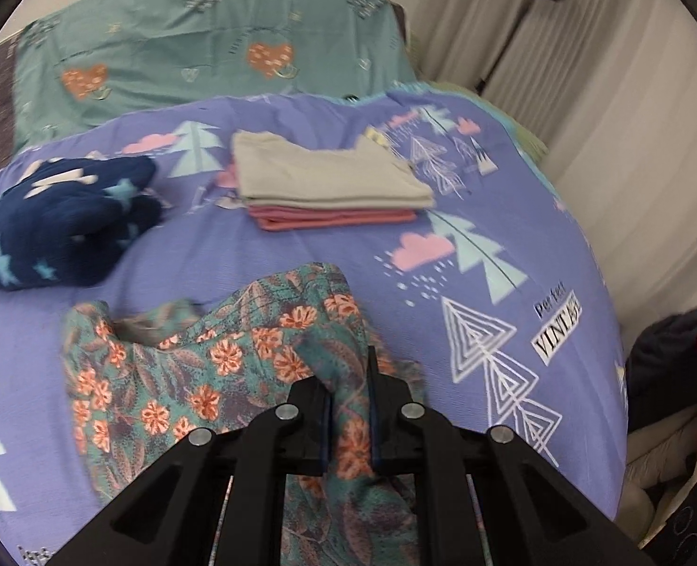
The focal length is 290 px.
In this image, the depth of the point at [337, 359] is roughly 9.7 centimetres.
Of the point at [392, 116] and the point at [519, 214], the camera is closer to the point at [519, 214].
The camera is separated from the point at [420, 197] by 32.9 centimetres.
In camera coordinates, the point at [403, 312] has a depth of 25.7 centimetres.
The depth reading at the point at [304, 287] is 15.1 centimetres.
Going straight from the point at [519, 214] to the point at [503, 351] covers 34.4 centimetres.
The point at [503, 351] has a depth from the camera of 25.5 centimetres.
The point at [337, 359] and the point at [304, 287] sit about 6.2 centimetres from each other.
